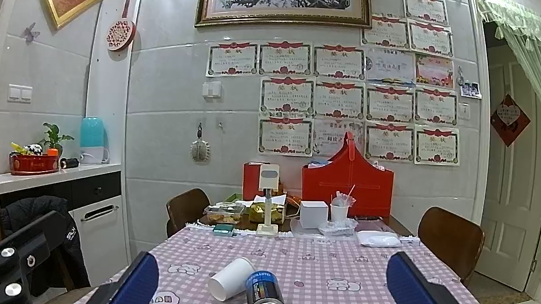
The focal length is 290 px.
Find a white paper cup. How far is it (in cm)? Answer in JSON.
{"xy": [231, 278], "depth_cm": 53.4}
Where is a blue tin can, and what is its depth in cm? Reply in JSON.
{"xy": [266, 299], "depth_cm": 43.9}
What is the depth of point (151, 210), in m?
1.61
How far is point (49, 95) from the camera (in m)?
1.25
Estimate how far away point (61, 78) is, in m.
1.33
